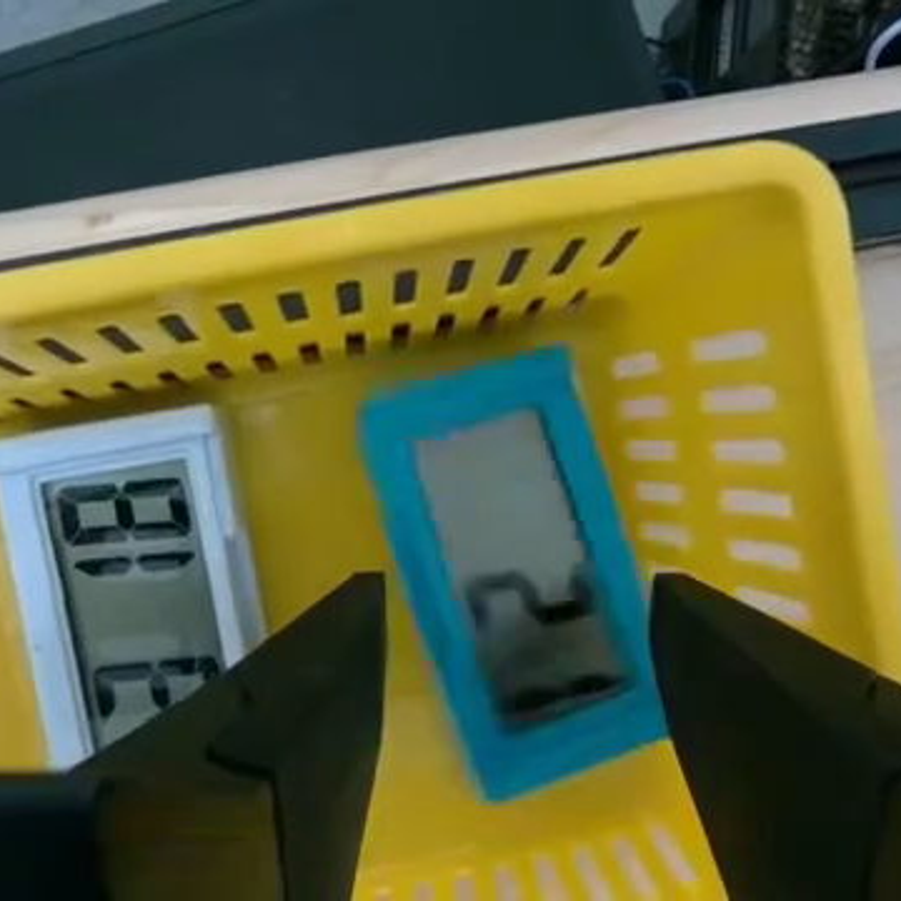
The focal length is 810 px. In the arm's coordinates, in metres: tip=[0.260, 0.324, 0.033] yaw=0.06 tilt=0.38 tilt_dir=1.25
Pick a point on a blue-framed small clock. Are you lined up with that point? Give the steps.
Blue-framed small clock: at (509, 589)
Going straight down, the gripper lands at: (500, 590)
Offset right in the picture ≈ 0.002 m
Offset up in the picture ≈ 0.000 m
Picture right, in the arm's axes = (cos(yaw), sin(yaw)) = (cos(0.06), sin(0.06)) = (0.998, 0.060)
Picture up, in the arm's axes = (-sin(yaw), cos(yaw)) = (-0.060, 0.998)
Move = offset right · picture right + offset up · picture up = 0.002 · (0.998, 0.060) + 0.000 · (-0.060, 0.998) = (0.002, 0.000) m
Target = tip + move = (0.260, 0.324) + (0.002, 0.000) = (0.262, 0.324) m
Distance to move = √(0.002² + 0.000²) = 0.002 m
Lined up (within 0.02 m)? 0.002 < 0.02, so yes
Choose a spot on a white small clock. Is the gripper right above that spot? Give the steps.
White small clock: at (123, 589)
Going straight down, the gripper lands at: (500, 590)
Offset right in the picture ≈ -0.056 m
Offset up in the picture ≈ -0.001 m
Picture right, in the arm's axes = (cos(yaw), sin(yaw)) = (cos(0.06), sin(0.06)) = (0.998, 0.060)
Picture up, in the arm's axes = (-sin(yaw), cos(yaw)) = (-0.060, 0.998)
Move = offset right · picture right + offset up · picture up = -0.056 · (0.998, 0.060) + (-0.001) · (-0.060, 0.998) = (-0.056, -0.004) m
Target = tip + move = (0.260, 0.324) + (-0.056, -0.004) = (0.204, 0.320) m
Distance to move = √((-0.056)² + (-0.004)²) = 0.056 m
Lined up (within 0.02 m)? 0.056 ≥ 0.02, so no
